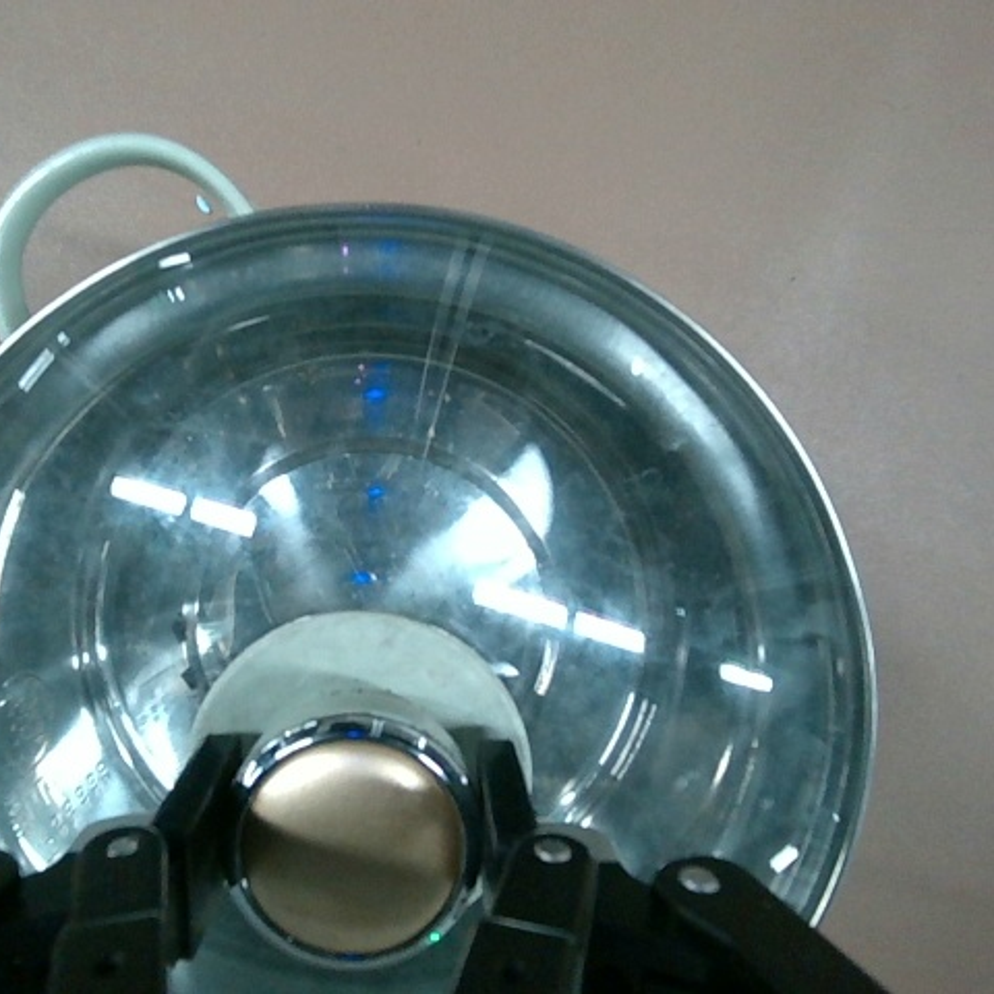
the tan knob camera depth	13.1 cm
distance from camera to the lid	20.1 cm
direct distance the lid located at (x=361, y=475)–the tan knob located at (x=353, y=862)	9.7 cm
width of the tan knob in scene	3.6 cm
